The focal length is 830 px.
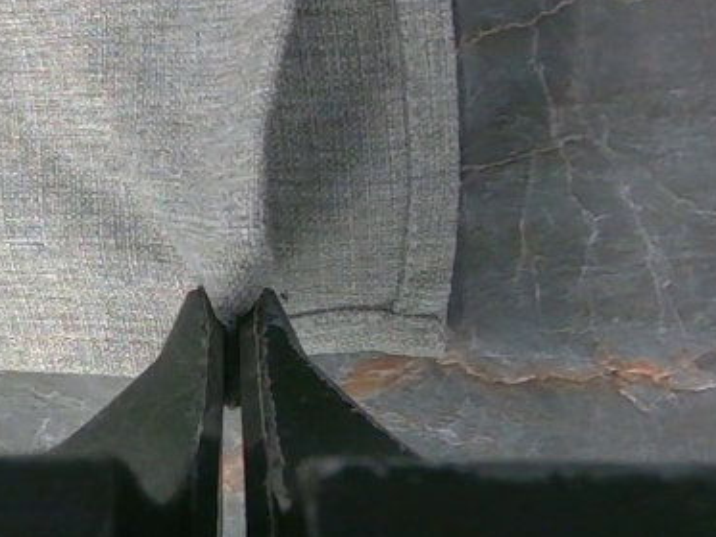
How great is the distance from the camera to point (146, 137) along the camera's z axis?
0.503 ft

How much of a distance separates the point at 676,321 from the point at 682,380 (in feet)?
0.043

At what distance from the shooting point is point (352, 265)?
16.2cm

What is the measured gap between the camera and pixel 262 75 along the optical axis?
0.147 metres

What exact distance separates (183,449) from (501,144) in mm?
93

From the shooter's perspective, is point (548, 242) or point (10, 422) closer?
point (548, 242)

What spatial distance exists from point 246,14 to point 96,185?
0.152 ft

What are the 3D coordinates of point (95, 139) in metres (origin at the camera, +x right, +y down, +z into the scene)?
(-0.051, -0.025, 0.155)

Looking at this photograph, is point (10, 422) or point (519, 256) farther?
point (10, 422)

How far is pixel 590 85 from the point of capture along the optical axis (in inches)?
5.73

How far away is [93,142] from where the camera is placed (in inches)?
6.11

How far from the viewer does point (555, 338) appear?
0.551ft

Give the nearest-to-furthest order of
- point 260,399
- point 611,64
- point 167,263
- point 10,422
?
point 260,399
point 611,64
point 167,263
point 10,422

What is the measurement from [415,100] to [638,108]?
0.122ft

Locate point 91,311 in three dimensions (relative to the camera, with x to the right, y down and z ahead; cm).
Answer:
(-5.8, 0.9, 17.4)

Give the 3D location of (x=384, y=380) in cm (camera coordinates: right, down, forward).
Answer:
(0.5, 2.3, 17.6)

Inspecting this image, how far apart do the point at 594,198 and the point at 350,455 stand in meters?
0.091

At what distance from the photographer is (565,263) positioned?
0.161 metres

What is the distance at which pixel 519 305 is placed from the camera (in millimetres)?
165

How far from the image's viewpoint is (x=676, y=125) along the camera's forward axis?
5.81 inches

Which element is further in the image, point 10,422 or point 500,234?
point 10,422

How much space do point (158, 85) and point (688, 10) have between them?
9.1 centimetres

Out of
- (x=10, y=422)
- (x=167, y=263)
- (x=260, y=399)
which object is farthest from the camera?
(x=10, y=422)
